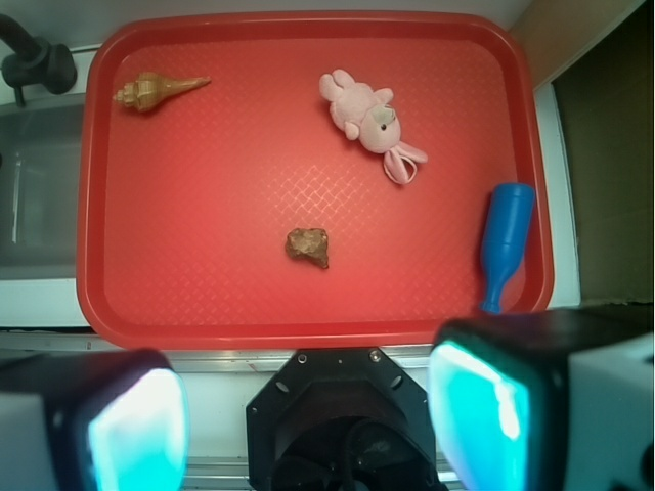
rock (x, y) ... x=308, y=247
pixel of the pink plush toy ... x=368, y=121
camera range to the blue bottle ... 0.276 m.
